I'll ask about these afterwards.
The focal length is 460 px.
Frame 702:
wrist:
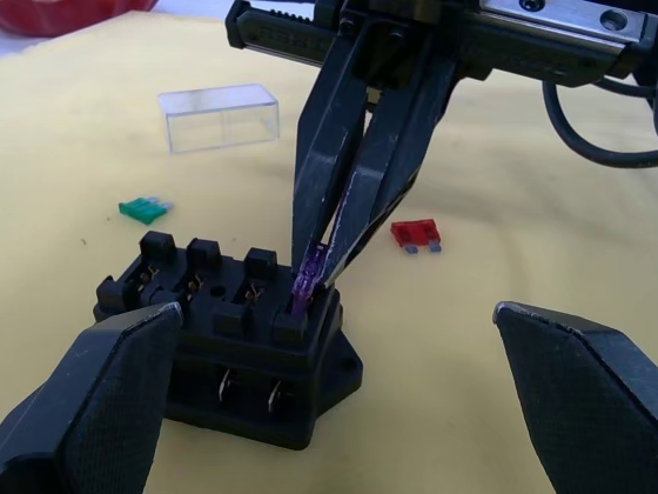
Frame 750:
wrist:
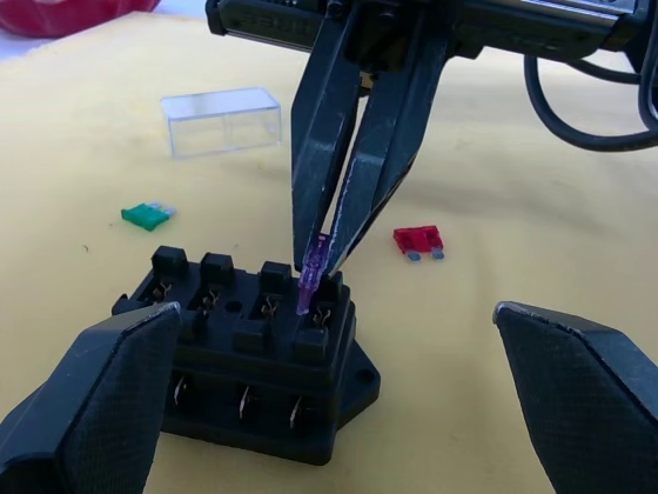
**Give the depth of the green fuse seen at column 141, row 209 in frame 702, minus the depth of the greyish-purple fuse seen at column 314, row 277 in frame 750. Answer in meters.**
0.101 m

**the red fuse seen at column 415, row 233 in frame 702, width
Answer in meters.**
~0.021 m

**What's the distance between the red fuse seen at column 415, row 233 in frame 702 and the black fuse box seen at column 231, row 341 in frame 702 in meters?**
~0.117 m

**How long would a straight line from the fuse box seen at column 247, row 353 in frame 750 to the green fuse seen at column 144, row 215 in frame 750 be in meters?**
~0.126 m

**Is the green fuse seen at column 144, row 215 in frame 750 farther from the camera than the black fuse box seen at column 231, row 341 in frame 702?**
yes

